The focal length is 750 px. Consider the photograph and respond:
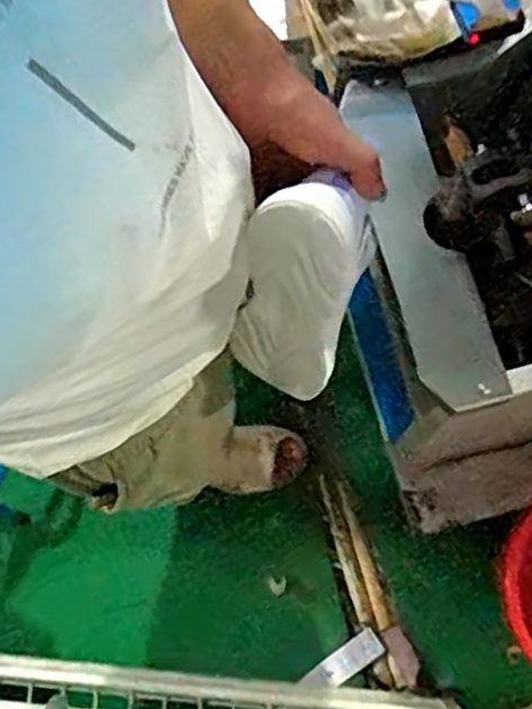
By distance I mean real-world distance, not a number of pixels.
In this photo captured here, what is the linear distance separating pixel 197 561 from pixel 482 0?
1163 mm

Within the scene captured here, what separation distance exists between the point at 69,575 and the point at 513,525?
0.807m

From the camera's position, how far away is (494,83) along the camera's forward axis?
31.03 inches

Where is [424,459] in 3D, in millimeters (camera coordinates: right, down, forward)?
(278, 183, 1324)

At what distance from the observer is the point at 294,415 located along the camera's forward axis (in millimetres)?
1531

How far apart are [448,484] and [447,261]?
64.7cm

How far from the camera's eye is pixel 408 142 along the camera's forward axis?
0.801 meters

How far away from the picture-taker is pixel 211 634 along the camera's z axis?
143.3cm

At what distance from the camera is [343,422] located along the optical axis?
151.4cm

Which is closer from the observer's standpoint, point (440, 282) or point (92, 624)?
point (440, 282)

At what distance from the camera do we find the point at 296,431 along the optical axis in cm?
151.1

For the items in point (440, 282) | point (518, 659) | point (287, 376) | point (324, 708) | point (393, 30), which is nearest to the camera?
point (287, 376)

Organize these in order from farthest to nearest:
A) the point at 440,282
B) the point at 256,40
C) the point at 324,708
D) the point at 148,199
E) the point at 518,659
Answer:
the point at 518,659 > the point at 324,708 > the point at 440,282 > the point at 256,40 > the point at 148,199

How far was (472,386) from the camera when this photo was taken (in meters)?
0.721

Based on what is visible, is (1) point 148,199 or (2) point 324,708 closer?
(1) point 148,199

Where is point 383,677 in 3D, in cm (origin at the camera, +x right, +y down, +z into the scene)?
(21.3, 58.0, 137.5)

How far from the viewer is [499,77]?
78.2 cm

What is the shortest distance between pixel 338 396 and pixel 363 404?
2.13 inches

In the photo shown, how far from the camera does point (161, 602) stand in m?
1.457

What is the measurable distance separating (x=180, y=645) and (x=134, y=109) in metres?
1.230

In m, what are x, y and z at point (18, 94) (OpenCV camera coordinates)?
(-0.099, -0.104, 0.301)

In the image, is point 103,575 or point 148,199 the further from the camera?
point 103,575

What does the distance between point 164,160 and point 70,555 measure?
119.9 centimetres
